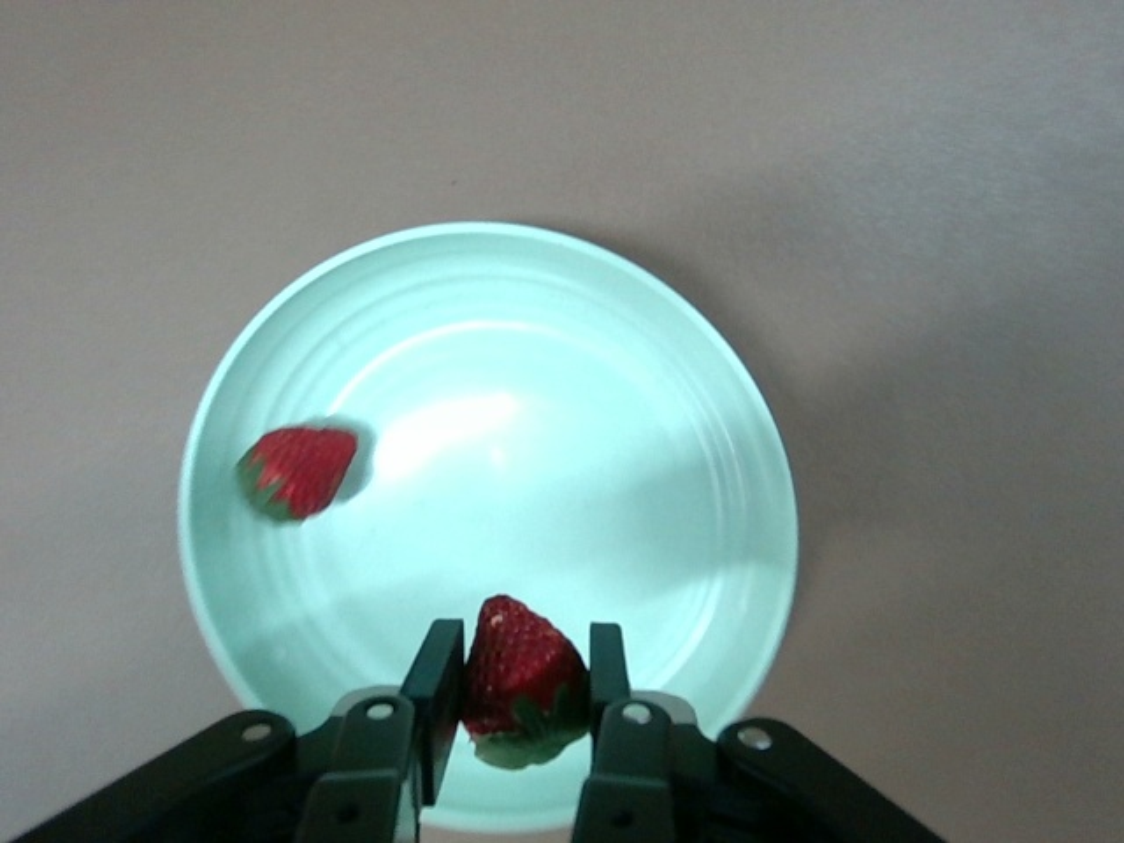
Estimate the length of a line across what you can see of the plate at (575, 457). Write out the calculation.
True span ≈ 19.2 cm
Edge pixels: (183, 473), (791, 483)
Span in the image = √((791 − 183)² + (483 − 473)²) = 608 px
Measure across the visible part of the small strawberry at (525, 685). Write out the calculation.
True span ≈ 3.4 cm
Edge pixels: (525, 605), (525, 766)
Span in the image = 766 − 605 = 161 px
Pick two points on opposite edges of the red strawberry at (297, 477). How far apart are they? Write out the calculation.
True span ≈ 3.0 cm
Edge pixels: (297, 427), (297, 518)
Span in the image = 518 − 427 = 91 px
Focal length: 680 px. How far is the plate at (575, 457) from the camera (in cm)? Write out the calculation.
Depth = focal length × true span ÷ span in the image = 680 × 19.2 ÷ 608 = 21.5 cm
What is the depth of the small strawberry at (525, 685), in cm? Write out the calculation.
Depth = focal length × true span ÷ span in the image = 680 × 3.4 ÷ 161 = 14.4 cm
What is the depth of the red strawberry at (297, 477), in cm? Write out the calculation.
Depth = focal length × true span ÷ span in the image = 680 × 3.0 ÷ 91 = 22.4 cm
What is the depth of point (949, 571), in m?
0.229
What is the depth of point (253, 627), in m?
0.237
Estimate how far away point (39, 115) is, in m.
0.235
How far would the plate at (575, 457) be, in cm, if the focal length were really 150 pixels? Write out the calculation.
Depth = focal length × true span ÷ span in the image = 150 × 19.2 ÷ 608 = 4.7 cm
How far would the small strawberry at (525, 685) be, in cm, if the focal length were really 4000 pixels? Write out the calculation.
Depth = focal length × true span ÷ span in the image = 4000 × 3.4 ÷ 161 = 84.5 cm
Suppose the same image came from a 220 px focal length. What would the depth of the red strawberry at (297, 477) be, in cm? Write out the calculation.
Depth = focal length × true span ÷ span in the image = 220 × 3.0 ÷ 91 = 7.3 cm
